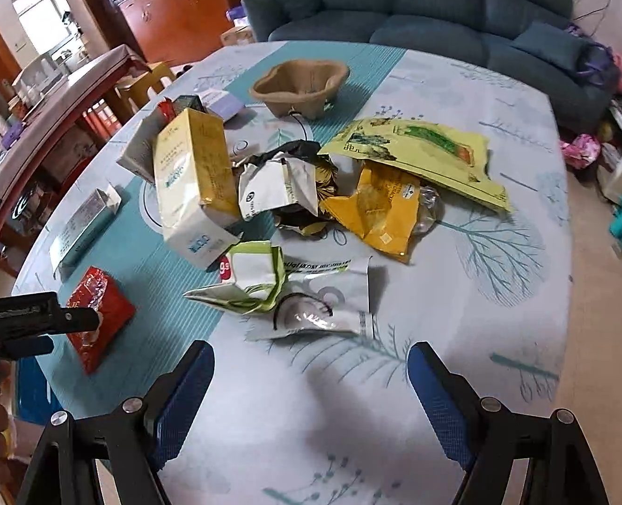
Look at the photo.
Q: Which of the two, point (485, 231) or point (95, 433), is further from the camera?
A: Point (485, 231) is deeper.
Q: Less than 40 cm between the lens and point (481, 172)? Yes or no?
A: yes
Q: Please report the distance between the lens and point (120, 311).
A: Roughly 20.7 cm.
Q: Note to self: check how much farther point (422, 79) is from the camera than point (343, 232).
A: Close to 10.5 cm.
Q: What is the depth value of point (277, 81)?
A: Close to 29.8 cm.
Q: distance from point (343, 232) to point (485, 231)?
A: Just about 11.6 cm.
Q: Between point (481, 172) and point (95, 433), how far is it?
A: About 28.6 cm, straight-line.
